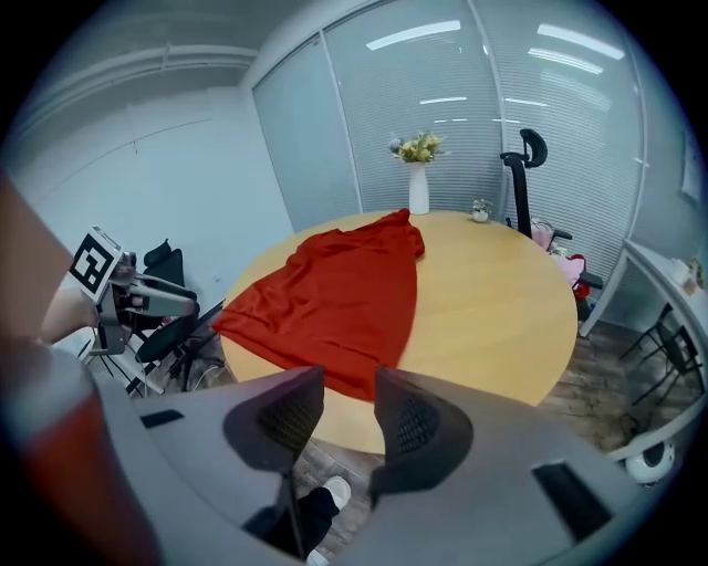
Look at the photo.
Query: Along the viewing direction, how far away is the spot at <211, 234>?
Result: 1.41m
Query: Work out whether the spot at <279, 140> or the spot at <233, 324> is the more distant one.
Result: the spot at <279, 140>
Query: how far behind the spot at <472, 176>, depth-wise, is the spot at <210, 258>?
Result: 0.65m
Query: Depth to the spot at <445, 226>, please.
Result: 0.55m
